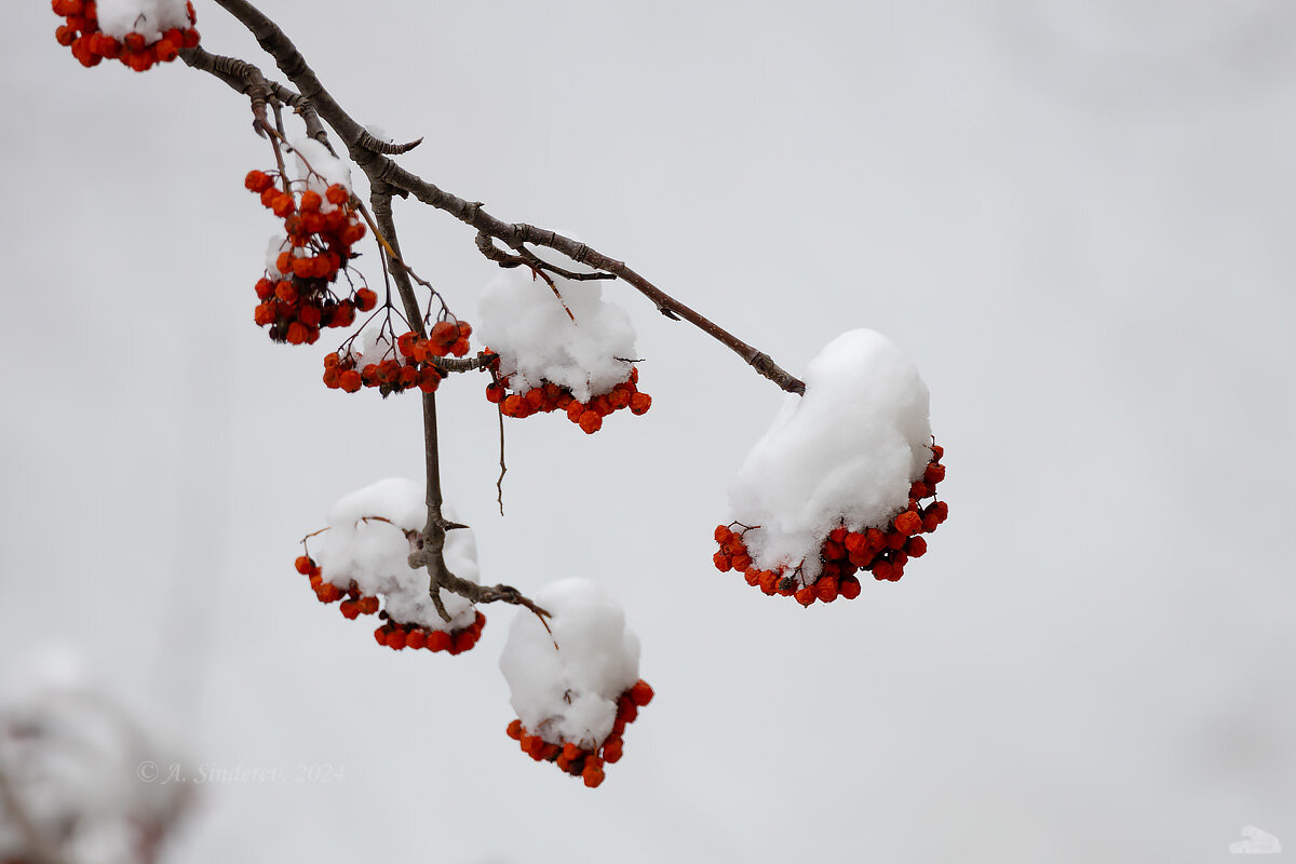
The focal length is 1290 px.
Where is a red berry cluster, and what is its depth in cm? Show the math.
Location: (848, 548)
Edges: (720, 571), (948, 509)
Span in the image = √((948 − 720)² + (571 − 509)²) = 236 px
True span ≈ 9.9 cm
Distance from the camera = focal length × true span / span in the image = 1290 × 9.9 / 236 = 54.1 cm
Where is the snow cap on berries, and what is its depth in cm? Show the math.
Location: (836, 453)
Edges: (756, 561), (903, 356)
Span in the image = √((903 − 756)² + (561 − 356)²) = 252 px
True span ≈ 10.6 cm
Distance from the camera = focal length × true span / span in the image = 1290 × 10.6 / 252 = 54.3 cm
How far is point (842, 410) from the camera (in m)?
0.543
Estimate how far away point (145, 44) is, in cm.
49.2
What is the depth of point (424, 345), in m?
0.509
